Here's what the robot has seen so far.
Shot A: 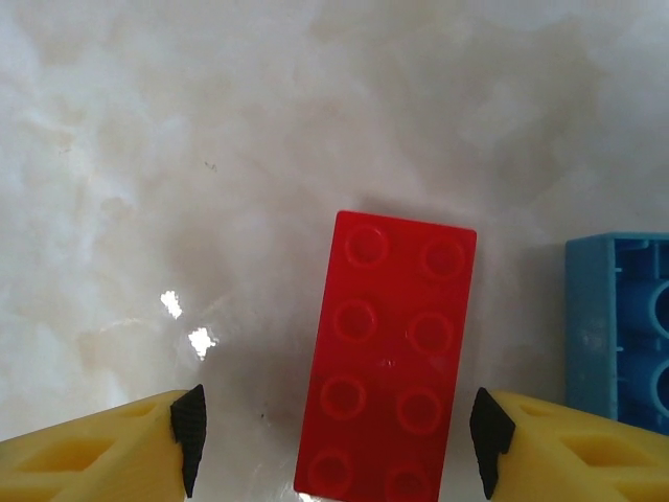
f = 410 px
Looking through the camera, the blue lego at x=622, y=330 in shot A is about 90 mm away.
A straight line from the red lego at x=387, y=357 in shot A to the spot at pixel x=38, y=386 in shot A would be 98 mm long.
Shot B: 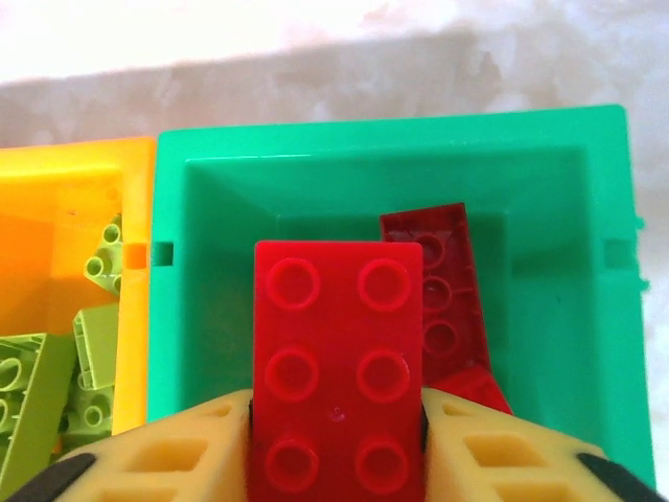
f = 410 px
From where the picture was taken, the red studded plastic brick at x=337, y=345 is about 78 mm away.
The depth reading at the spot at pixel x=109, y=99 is 213 mm.
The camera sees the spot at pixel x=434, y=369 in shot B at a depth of 132 mm.
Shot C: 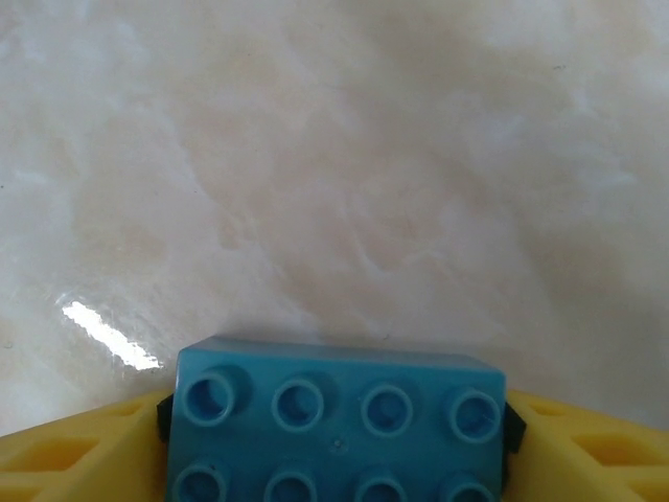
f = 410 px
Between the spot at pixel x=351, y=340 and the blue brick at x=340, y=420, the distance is 23 mm.
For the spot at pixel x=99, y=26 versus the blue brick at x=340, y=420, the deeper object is the spot at pixel x=99, y=26.
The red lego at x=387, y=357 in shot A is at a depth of 88 mm.
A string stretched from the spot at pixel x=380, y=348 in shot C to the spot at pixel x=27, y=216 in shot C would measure 91 mm.
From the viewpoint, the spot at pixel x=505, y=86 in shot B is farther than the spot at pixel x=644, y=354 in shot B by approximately 86 mm.
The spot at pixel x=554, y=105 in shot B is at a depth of 171 mm.
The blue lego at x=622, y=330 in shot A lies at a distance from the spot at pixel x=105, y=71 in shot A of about 150 mm.
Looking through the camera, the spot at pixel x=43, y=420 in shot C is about 94 mm away.
